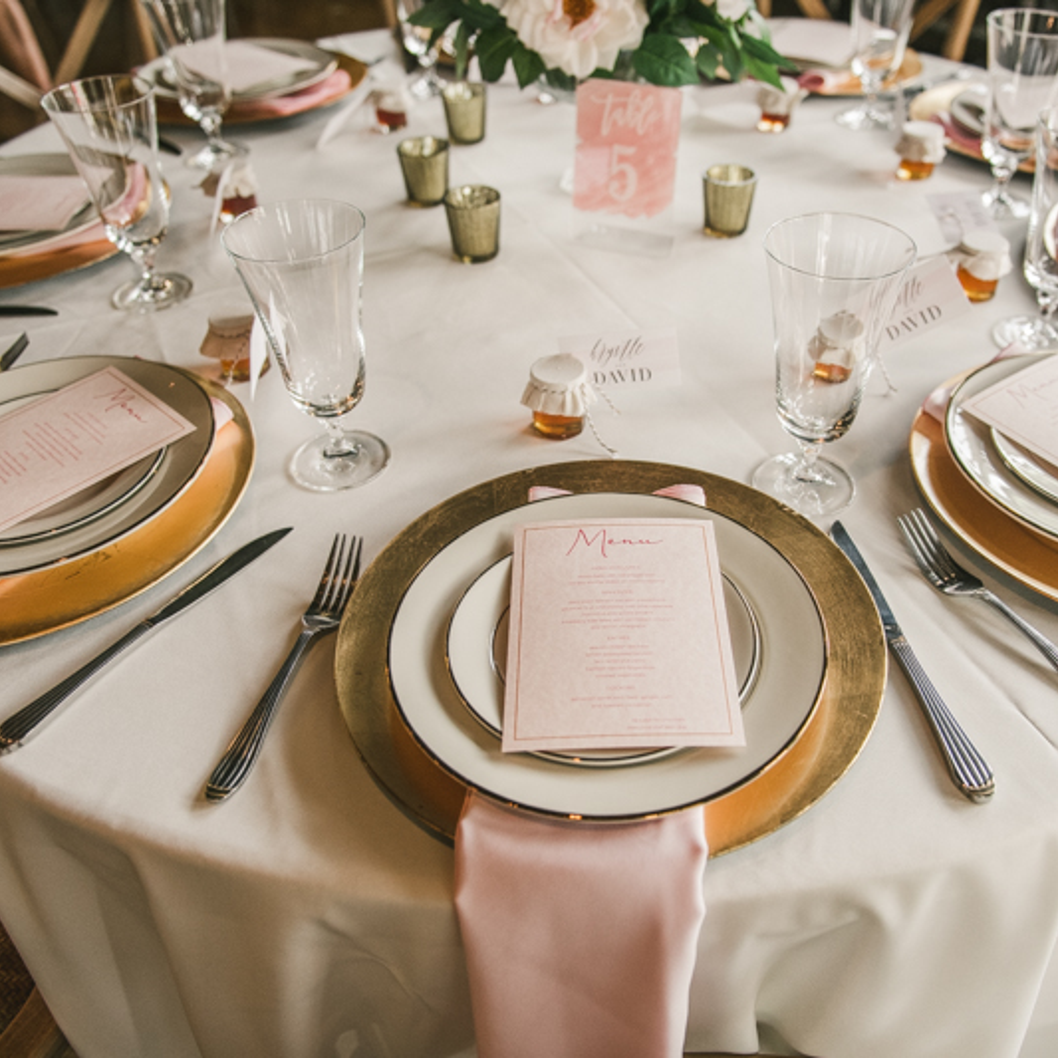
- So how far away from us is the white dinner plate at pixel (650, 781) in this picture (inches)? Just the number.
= 22.6
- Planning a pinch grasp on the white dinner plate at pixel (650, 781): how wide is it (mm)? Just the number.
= 243
